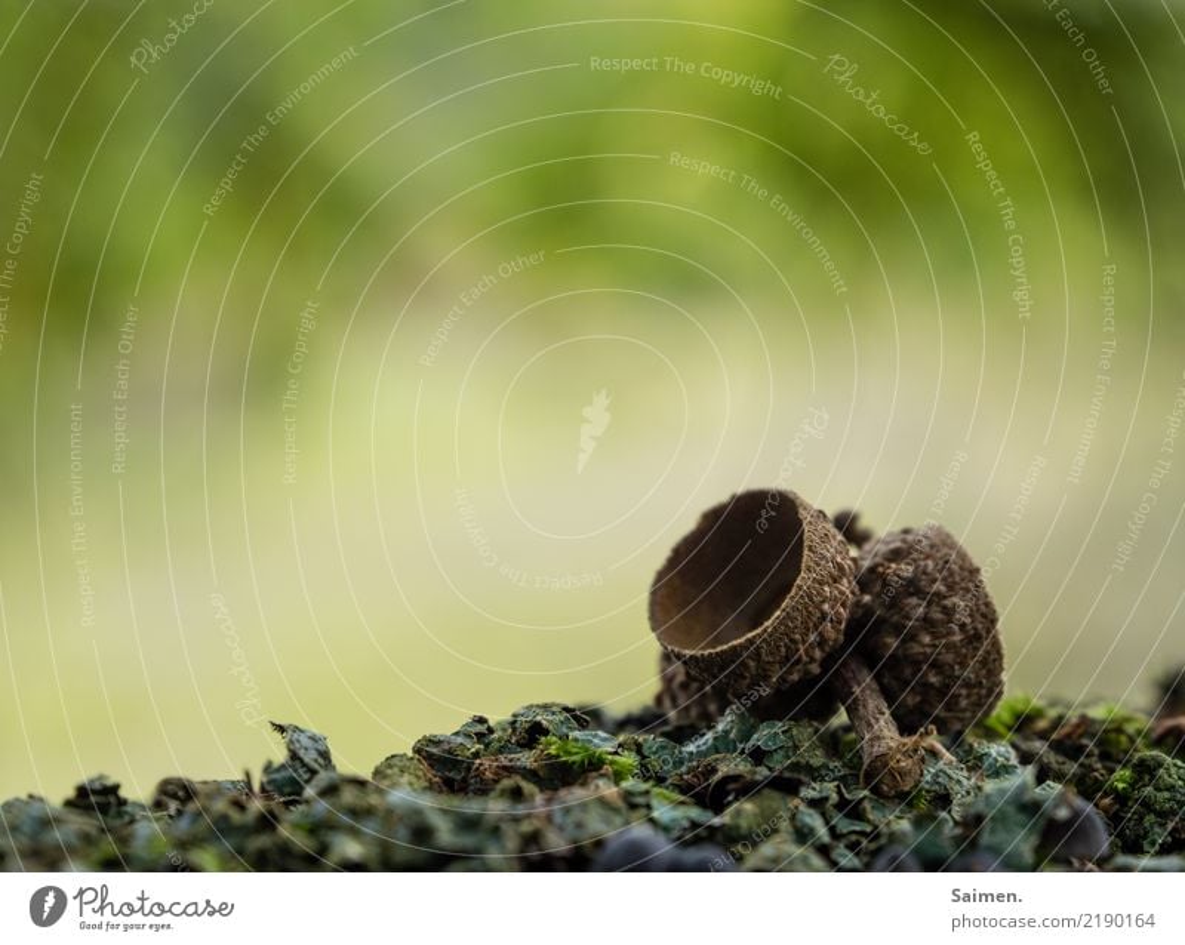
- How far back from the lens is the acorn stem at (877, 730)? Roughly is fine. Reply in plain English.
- The acorn stem at (877, 730) has a depth from the camera of 13 cm.
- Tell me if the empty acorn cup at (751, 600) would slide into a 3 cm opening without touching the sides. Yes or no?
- yes
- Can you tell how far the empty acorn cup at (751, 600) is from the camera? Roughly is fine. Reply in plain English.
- Along the camera's viewing axis, the empty acorn cup at (751, 600) is 14 cm out.
